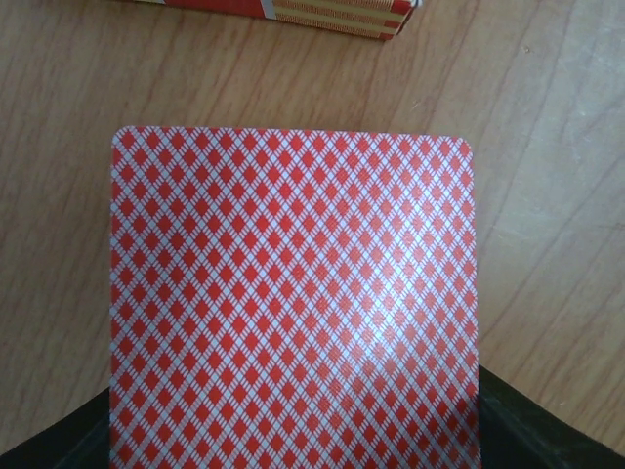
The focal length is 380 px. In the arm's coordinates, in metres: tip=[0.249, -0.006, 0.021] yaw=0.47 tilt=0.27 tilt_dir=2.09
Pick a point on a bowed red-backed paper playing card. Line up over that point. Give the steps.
Bowed red-backed paper playing card: pixel (294, 302)
Where the gripper would land: (311, 374)
Offset right in the image ~ -0.003 m
Offset up in the image ~ 0.028 m
Image right, in the arm's axes = (cos(yaw), sin(yaw)) = (cos(0.47), sin(0.47)) = (0.892, 0.453)
Image up, in the arm's axes = (-sin(yaw), cos(yaw)) = (-0.453, 0.892)
Move = offset right * image right + offset up * image up = -0.003 * (0.892, 0.453) + 0.028 * (-0.453, 0.892) = (-0.015, 0.024) m
New position = tip + move = (0.249, -0.006) + (-0.015, 0.024) = (0.234, 0.018) m
Length of the move = sqrt((-0.015)**2 + 0.024**2) = 0.028 m
Lined up to begin with (within 0.02 m)? 0.028 >= 0.02, so no
